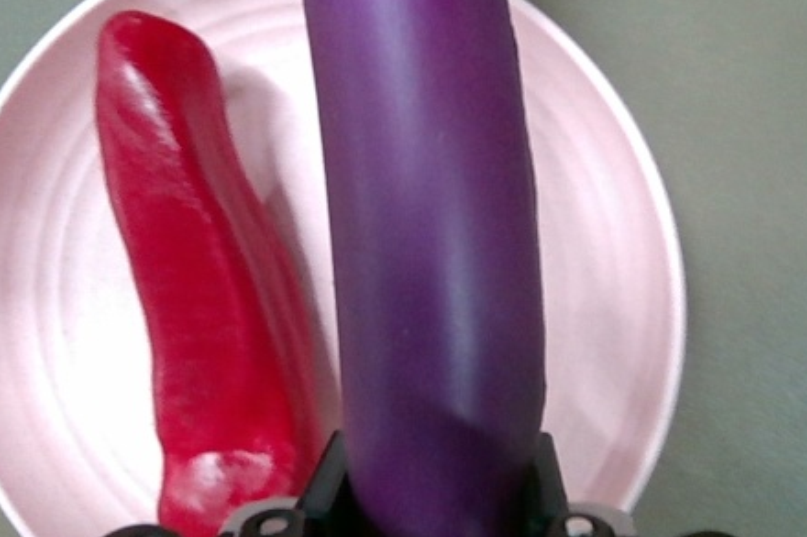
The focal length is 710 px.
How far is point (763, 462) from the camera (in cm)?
20.5
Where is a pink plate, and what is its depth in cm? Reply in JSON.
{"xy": [46, 356], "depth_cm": 20.6}
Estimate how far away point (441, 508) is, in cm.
12.6
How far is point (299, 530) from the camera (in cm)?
11.5
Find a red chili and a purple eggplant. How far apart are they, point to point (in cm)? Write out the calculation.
Red chili: at (221, 295), depth ≈ 17.2 cm
Purple eggplant: at (426, 140), depth ≈ 11.3 cm
Difference in the image plane ≈ 6.3 cm
Depth difference = 17.2 - 11.3 = 5.9 cm
Distance = sqrt(difference in the image plane^2 + depth difference^2) = sqrt(6.3^2 + 5.9^2) = 8.6 cm
